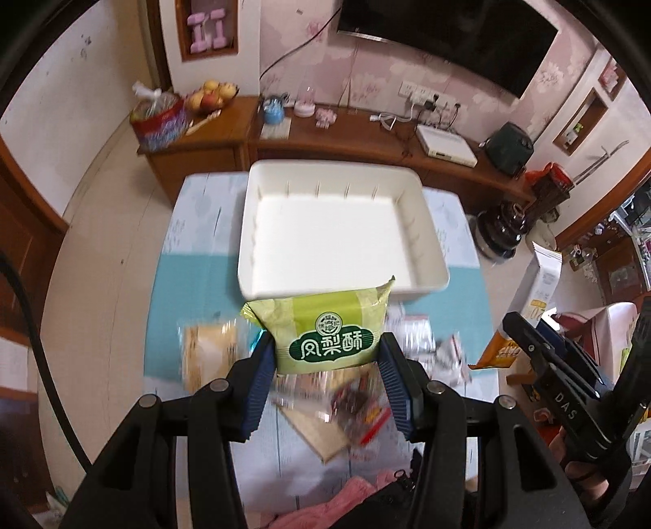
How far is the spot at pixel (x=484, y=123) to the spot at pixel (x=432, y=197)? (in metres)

1.228

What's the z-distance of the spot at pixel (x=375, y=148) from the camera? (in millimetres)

1032

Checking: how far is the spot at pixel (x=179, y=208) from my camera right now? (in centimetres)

45.4

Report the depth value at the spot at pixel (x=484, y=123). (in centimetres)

112.7

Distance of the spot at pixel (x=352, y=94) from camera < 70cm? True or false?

False.

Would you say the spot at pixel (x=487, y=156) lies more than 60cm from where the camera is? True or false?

True.

